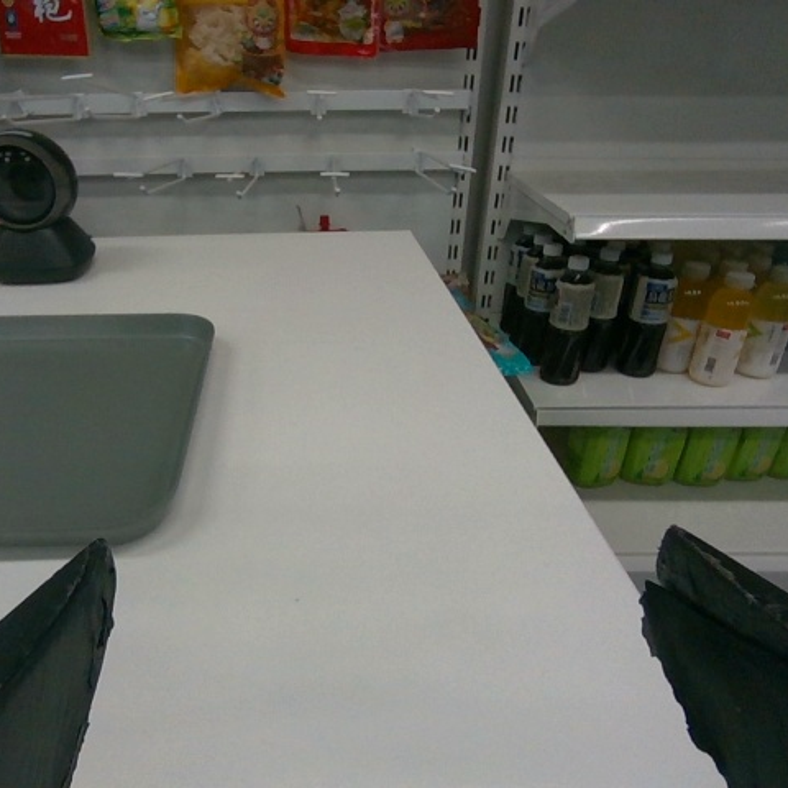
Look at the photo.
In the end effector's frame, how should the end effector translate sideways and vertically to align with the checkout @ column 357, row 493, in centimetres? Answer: Right by 0.9 cm and down by 14.9 cm.
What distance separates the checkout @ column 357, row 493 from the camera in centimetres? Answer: 35.5 cm.
